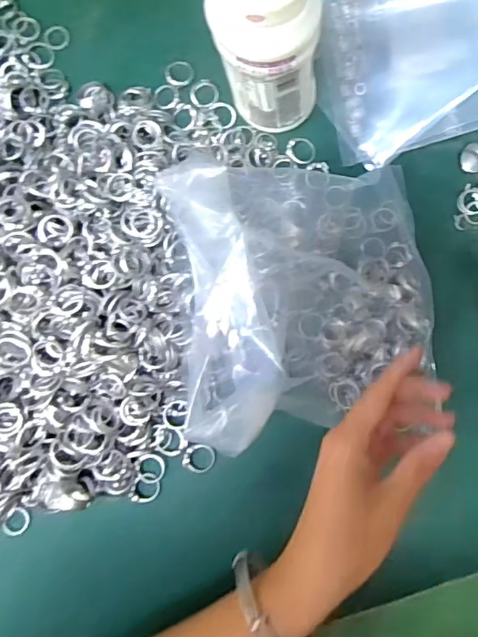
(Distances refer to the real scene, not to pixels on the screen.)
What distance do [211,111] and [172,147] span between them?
0.049 meters

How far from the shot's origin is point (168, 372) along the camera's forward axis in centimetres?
39.2

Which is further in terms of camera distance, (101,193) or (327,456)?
(101,193)

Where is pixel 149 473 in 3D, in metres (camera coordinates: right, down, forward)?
(-0.062, 0.112, 0.419)

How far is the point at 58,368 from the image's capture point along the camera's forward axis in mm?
378

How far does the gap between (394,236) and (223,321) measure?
0.176 meters

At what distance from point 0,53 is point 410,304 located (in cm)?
38.5

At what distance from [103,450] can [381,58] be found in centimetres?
36.7

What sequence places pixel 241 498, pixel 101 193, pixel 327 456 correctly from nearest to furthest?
pixel 327 456 → pixel 101 193 → pixel 241 498

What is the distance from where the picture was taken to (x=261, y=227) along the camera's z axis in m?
0.379

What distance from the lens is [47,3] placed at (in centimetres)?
42.8

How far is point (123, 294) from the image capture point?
37.8cm

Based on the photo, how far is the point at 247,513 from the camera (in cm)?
41.6

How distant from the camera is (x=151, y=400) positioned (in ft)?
1.289

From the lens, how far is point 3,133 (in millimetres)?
414

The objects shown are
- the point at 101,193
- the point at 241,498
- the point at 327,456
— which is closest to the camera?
the point at 327,456

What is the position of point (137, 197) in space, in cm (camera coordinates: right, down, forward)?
(-6.9, -8.9, 37.4)

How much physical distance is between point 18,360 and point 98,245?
0.092m

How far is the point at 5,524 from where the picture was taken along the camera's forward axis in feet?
1.406

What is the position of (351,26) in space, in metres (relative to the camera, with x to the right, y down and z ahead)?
(0.093, -0.242, 0.388)

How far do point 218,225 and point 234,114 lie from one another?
170 millimetres

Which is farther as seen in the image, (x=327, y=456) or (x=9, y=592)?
(x=9, y=592)
